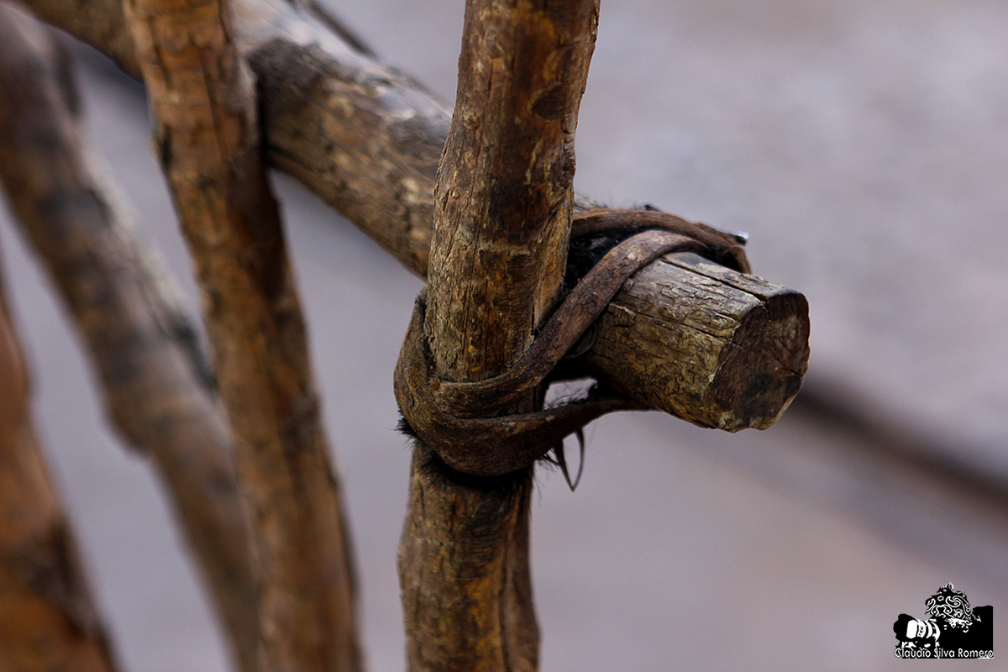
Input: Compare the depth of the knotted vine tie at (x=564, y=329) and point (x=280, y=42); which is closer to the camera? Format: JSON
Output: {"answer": "knotted vine tie at (x=564, y=329)"}
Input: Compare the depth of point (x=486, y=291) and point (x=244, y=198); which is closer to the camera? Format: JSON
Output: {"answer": "point (x=486, y=291)"}
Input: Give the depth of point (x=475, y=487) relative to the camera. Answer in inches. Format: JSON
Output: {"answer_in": 19.1}
